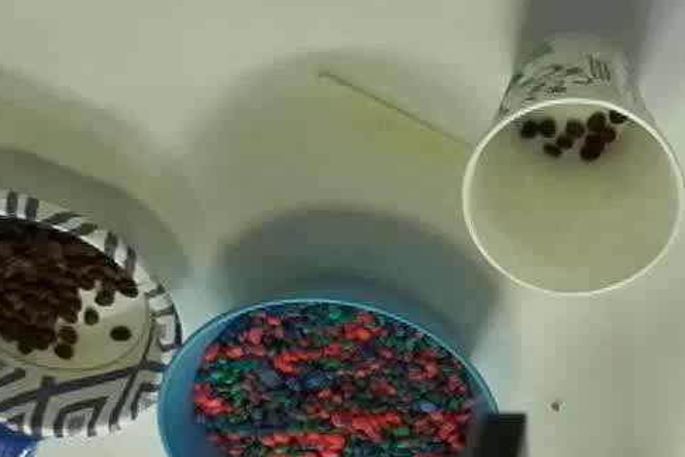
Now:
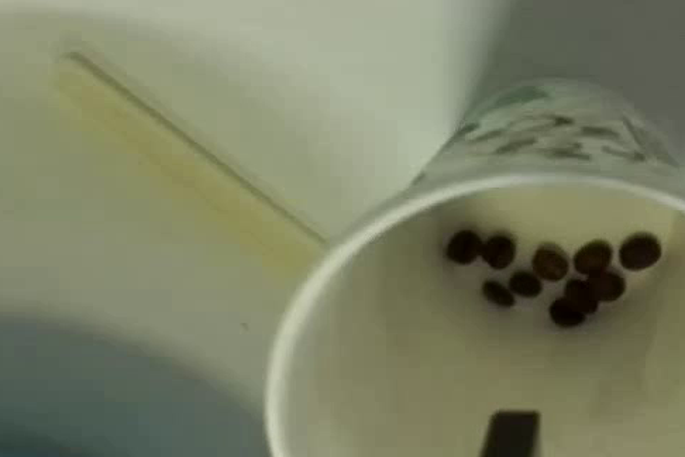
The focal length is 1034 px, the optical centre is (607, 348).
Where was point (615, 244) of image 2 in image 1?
[605, 113]
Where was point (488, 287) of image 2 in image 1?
[546, 147]
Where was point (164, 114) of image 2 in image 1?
[371, 92]
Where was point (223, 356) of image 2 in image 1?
[420, 210]
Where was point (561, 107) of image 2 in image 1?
[558, 58]
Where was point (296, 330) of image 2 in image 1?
[468, 179]
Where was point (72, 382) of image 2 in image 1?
[349, 238]
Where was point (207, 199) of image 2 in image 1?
[399, 130]
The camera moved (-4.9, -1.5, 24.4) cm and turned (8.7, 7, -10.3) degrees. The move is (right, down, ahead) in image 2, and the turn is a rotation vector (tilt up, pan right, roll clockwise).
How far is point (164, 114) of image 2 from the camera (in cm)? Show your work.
Match in image 1: (371, 92)
Lens distortion: small
With the camera's turn undone = (371, 92) rotated by (-8.7, -7, 10.3) degrees = (280, 198)
Shift in x = 280 − 164 = 116 px
Pixels from centre = 280 − 607 = -327 px
Depth = (focal length × move right − pixels from centre × move ahead) ÷ shift = (1034 × (-4.9) − (-327) × 24.4) ÷ 116 = (-5066.6 − (-7978.8)) ÷ 116 = 2912.2 ÷ 116 = 25.1 cm
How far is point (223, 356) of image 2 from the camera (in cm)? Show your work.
Match in image 1: (420, 210)
Lens distortion: small
With the camera's turn undone = (420, 210) rotated by (-8.7, -7, 10.3) degrees = (304, 322)
Shift in x = 304 − 223 = 81 px
Pixels from centre = 304 − 607 = -303 px
Depth = (focal length × move right − pixels from centre × move ahead) ÷ shift = (1034 × (-4.9) − (-303) × 24.4) ÷ 81 = (-5066.6 − (-7393.2)) ÷ 81 = 2326.6 ÷ 81 = 28.7 cm
